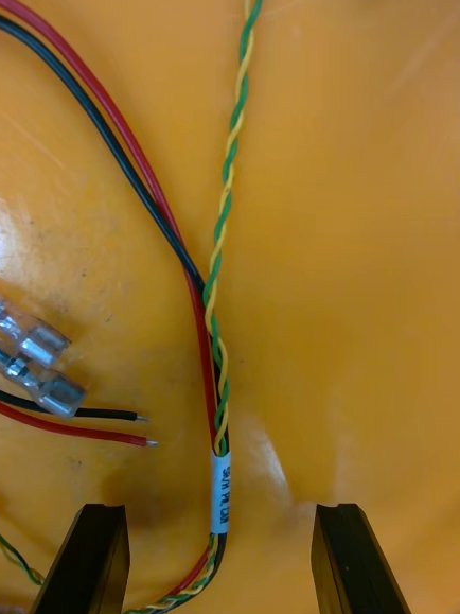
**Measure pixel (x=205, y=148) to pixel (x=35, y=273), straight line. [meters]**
0.040 m

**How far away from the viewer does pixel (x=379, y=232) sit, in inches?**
3.3 in

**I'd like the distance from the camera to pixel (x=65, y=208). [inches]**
3.0 in

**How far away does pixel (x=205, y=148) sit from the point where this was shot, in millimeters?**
75 mm

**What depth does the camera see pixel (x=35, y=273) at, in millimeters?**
80 mm

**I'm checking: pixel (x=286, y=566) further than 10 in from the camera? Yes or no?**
no

